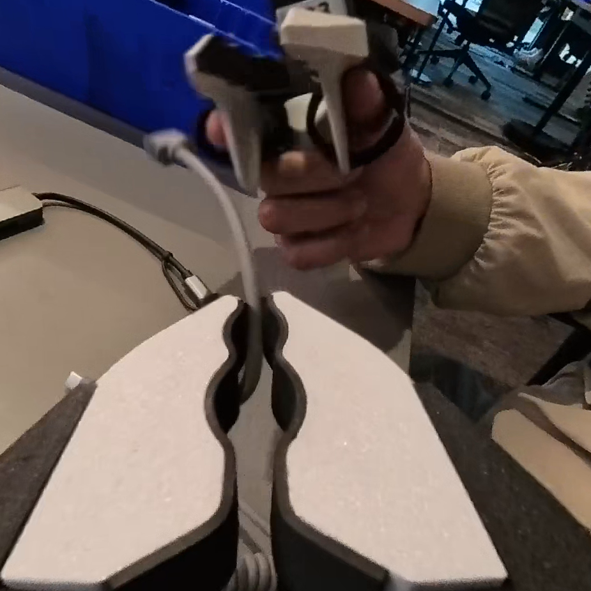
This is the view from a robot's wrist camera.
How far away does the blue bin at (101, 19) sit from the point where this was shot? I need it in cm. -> 40.5 centimeters.
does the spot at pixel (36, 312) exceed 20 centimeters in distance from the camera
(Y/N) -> Y.
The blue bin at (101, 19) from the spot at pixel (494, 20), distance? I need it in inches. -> 176.5 inches.
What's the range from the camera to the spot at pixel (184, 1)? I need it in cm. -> 57.3 centimeters.
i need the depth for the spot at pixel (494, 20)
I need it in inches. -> 164.4 inches.
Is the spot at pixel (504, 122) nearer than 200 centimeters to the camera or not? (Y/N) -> N.
